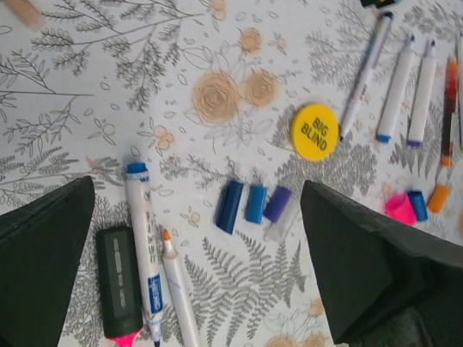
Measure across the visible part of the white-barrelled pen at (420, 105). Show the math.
Physical span: about 11.3 cm
Edges: (413, 147), (433, 41)
Apparent span = sqrt((433 - 413)^2 + (147 - 41)^2) = 108 px
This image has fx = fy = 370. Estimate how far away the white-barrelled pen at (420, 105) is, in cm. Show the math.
Distance from the camera = focal length * physical span / apparent span = 370 * 11.3 / 108 = 38.7 cm
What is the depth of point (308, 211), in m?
0.142
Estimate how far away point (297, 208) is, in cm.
32.3
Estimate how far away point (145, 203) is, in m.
0.253
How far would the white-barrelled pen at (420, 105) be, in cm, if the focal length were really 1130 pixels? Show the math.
Distance from the camera = focal length * physical span / apparent span = 1130 * 11.3 / 108 = 118.2 cm
